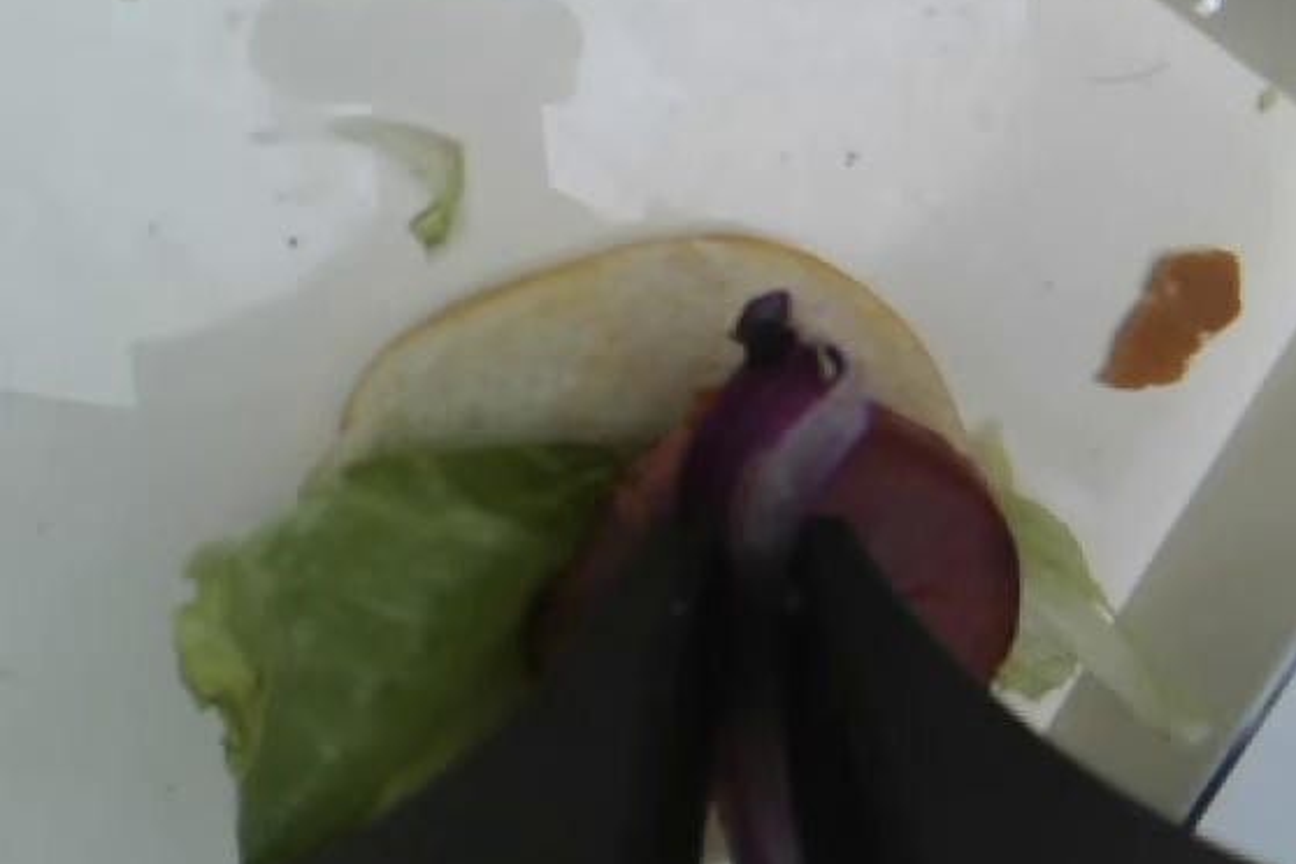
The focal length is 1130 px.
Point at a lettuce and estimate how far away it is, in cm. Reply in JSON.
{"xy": [349, 635], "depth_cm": 11.6}
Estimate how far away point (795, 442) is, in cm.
11.3
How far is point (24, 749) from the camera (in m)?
0.147
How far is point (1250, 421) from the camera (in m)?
0.181
